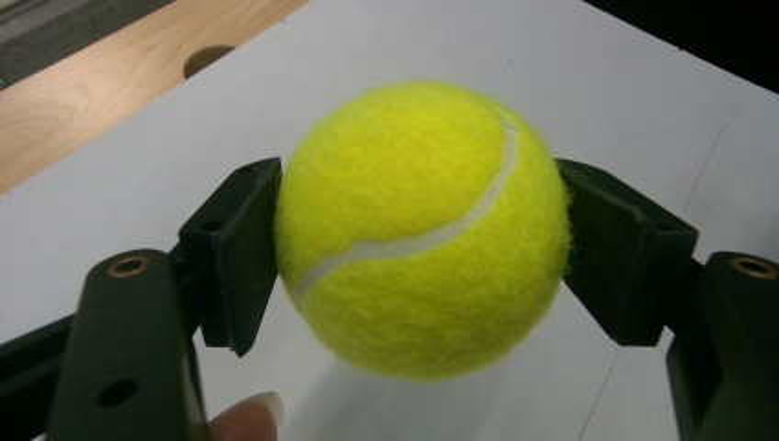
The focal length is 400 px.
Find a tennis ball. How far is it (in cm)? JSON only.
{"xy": [423, 217], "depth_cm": 7.7}
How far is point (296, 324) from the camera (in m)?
0.19
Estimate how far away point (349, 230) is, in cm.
8.1
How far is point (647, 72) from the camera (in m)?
0.31
